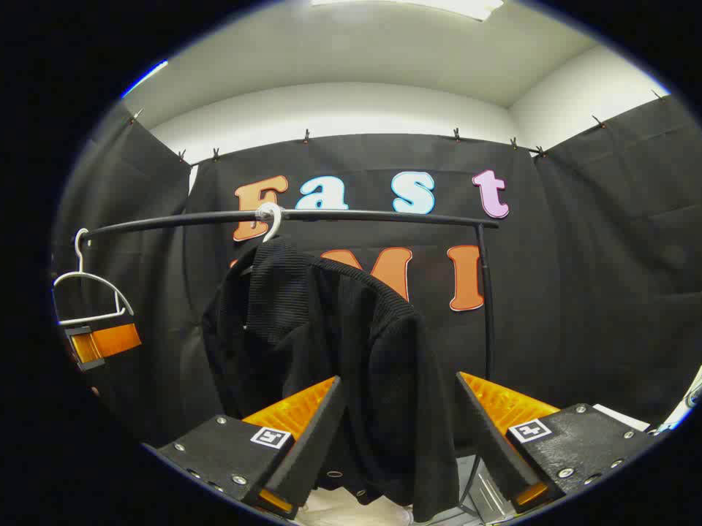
[request] what depth is the surface at <303, 207> at
(a) 106.8 cm
(b) 218.0 cm
[reply] a
[request] Check whether the distance from the camera to the garment at pixel <332, 343> is below 10 cm.
(a) No
(b) Yes
[reply] a
[request] Say which is more distant from the camera: the surface at <565, 317> or the surface at <365, 213>.
(a) the surface at <565, 317>
(b) the surface at <365, 213>
[reply] a
